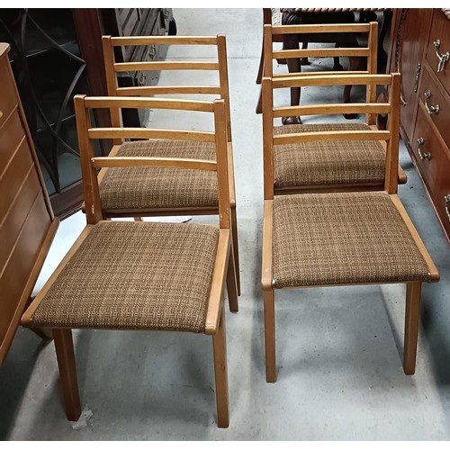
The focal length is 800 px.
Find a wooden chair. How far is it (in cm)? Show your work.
Location: (140, 255)
Opposite edges: (76, 419), (170, 101)
Size in pixels = √((170 − 76)² + (419 − 101)²) = 332 px
Physical size ≈ 85.4 cm
Distance = focal length × physical size ÷ size in pixels = 800 × 85.4 ÷ 332 = 205.8 cm
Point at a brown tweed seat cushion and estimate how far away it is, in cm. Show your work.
Location: (134, 279)
Opposite edges: (33, 313), (215, 256)
Size in pixels = √((215 − 33)² + (313 − 256)²) = 191 px
Physical size ≈ 48.1 cm
Distance = focal length × physical size ÷ size in pixels = 800 × 48.1 ÷ 191 = 201.5 cm
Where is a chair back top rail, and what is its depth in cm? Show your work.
Location: (149, 103)
Opposite edges: (85, 101), (213, 105)
Size in pixels = √((213 − 85)² + (105 − 101)²) = 128 px
Physical size ≈ 34.0 cm
Distance = focal length × physical size ÷ size in pixels = 800 × 34.0 ÷ 128 = 212.5 cm
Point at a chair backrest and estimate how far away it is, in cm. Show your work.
Location: (149, 133)
Opposite edges: (79, 140), (225, 149)
Size in pixels = √((225 − 79)² + (149 − 140)²) = 146 px
Physical size ≈ 39.3 cm
Distance = focal length × physical size ÷ size in pixels = 800 × 39.3 ÷ 146 = 215.3 cm
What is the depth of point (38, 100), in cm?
282.0
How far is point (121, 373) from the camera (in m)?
2.338
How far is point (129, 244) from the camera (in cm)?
212.7
